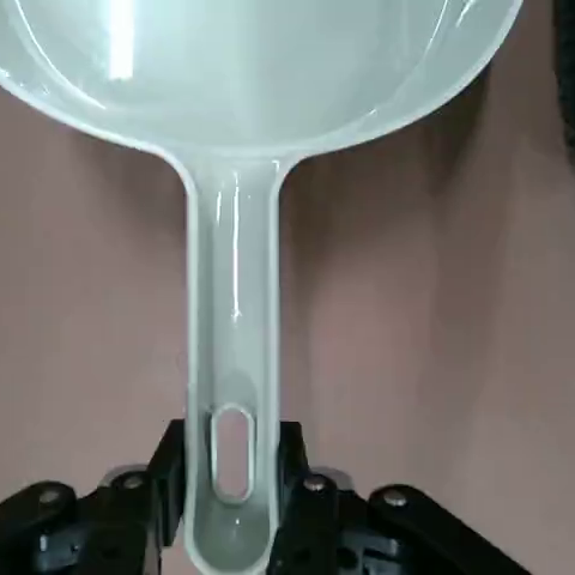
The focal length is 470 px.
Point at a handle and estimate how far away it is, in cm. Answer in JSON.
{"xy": [231, 192], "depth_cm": 15.1}
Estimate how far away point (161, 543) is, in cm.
11.2
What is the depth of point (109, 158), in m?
0.242
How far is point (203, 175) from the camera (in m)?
0.150
